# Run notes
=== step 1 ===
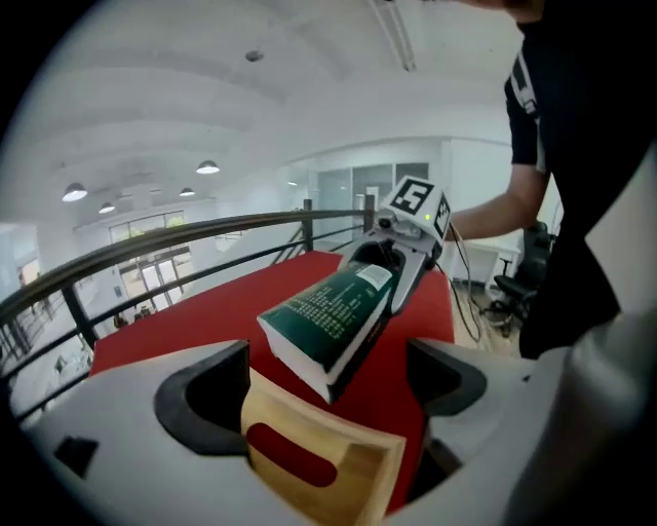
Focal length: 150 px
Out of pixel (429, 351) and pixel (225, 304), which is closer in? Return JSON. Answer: {"estimate": "pixel (429, 351)"}
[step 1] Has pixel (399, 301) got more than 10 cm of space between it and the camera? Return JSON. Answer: {"estimate": true}
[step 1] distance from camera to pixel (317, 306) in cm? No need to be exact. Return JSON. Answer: {"estimate_cm": 12}
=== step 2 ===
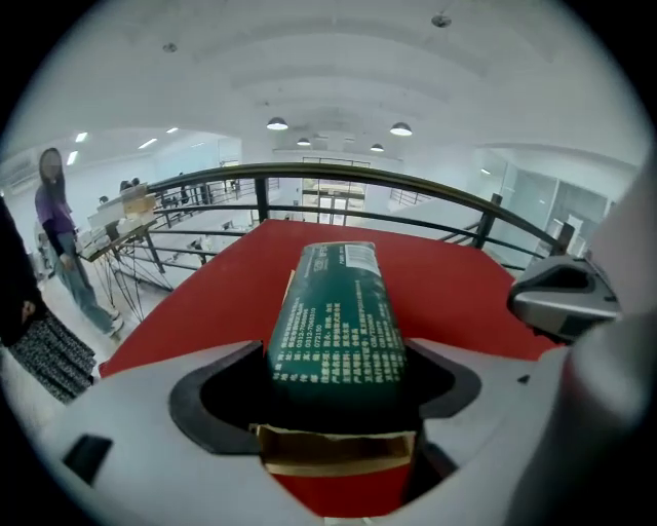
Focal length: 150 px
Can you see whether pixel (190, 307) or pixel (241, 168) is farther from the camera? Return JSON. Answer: {"estimate": "pixel (241, 168)"}
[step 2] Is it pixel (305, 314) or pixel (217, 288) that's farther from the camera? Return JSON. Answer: {"estimate": "pixel (217, 288)"}
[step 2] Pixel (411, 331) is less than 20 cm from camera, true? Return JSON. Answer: {"estimate": false}
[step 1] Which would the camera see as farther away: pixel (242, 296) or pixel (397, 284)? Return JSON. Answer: {"estimate": "pixel (242, 296)"}
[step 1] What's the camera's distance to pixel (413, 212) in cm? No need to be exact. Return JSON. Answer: {"estimate_cm": 18}
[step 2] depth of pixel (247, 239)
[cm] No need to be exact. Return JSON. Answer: {"estimate_cm": 53}
